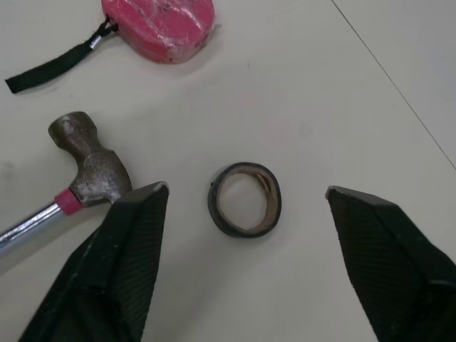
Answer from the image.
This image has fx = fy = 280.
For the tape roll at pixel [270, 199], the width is 41 mm.
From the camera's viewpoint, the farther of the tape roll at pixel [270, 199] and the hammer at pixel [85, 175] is the tape roll.
